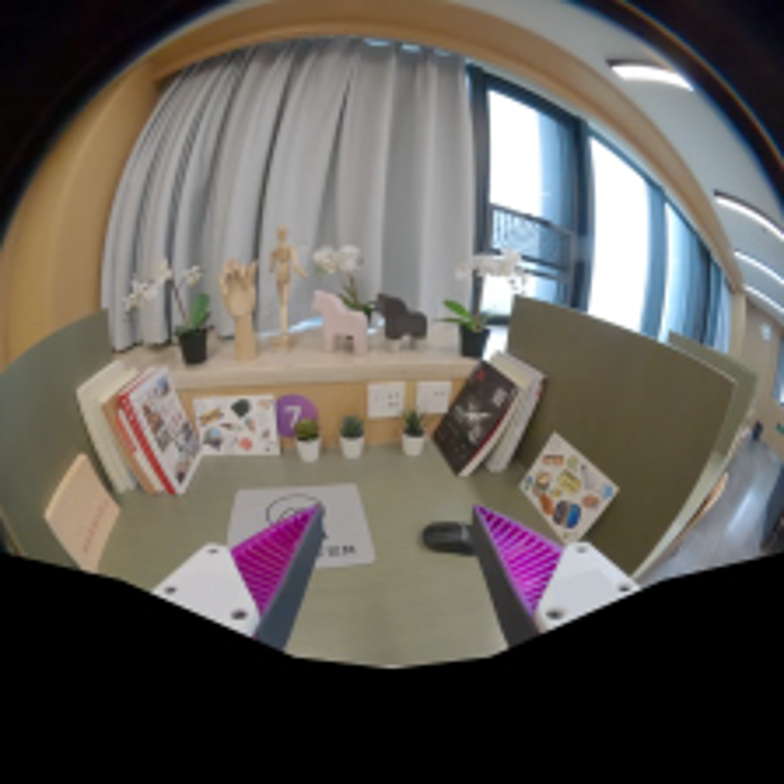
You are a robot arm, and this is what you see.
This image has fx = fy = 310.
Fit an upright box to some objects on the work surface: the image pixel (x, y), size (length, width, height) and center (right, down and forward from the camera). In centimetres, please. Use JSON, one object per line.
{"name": "black computer mouse", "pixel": [442, 537], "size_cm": [8.7, 4.7, 3.8], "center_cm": [9.6, 24.7, 46.8]}

